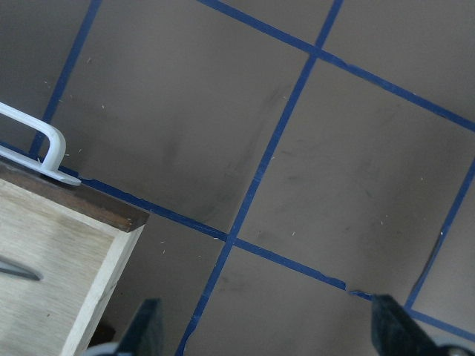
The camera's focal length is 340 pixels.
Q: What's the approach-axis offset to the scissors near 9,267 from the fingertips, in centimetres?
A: 11.1 centimetres.
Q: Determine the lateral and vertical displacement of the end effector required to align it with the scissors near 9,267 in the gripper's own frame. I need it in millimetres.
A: Left: 198 millimetres, down: 25 millimetres.
